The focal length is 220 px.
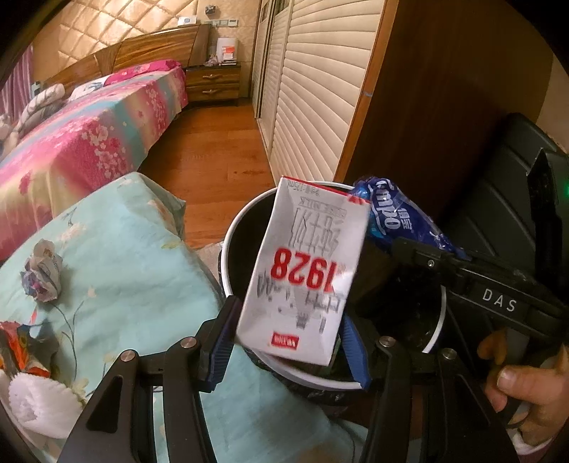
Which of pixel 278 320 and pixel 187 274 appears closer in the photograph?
pixel 278 320

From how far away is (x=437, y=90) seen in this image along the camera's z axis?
0.726 feet

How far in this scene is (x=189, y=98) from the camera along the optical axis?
1.521 metres

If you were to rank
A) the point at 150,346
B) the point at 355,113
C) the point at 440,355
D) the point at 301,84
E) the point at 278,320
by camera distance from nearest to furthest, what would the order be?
the point at 440,355, the point at 278,320, the point at 150,346, the point at 355,113, the point at 301,84

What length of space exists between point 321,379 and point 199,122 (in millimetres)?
1823

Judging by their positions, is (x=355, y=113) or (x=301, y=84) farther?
(x=301, y=84)

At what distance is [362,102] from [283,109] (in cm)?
66.9

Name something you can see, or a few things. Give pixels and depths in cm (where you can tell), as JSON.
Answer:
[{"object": "crumpled paper ball", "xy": [43, 271]}, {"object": "teal flowered cover", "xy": [125, 267], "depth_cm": 15.9}, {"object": "bed", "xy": [89, 135]}, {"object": "crumpled blue plastic wrapper", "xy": [395, 217], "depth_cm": 14.0}, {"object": "orange wrapper", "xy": [21, 349]}, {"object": "white milk carton", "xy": [302, 271], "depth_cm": 10.1}]

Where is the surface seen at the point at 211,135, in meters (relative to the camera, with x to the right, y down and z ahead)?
(-0.516, -0.746, 1.324)

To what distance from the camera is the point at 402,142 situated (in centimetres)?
30.2

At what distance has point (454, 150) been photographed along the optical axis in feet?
1.083

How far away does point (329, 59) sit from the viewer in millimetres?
365

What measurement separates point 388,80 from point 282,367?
34.1 centimetres

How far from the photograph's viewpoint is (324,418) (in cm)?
12.3

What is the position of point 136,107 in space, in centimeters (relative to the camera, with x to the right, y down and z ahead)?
(-69.3, -63.0, 68.8)

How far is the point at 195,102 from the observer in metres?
1.592

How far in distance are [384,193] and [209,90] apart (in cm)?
206.4

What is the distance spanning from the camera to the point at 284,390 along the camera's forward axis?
0.427 feet
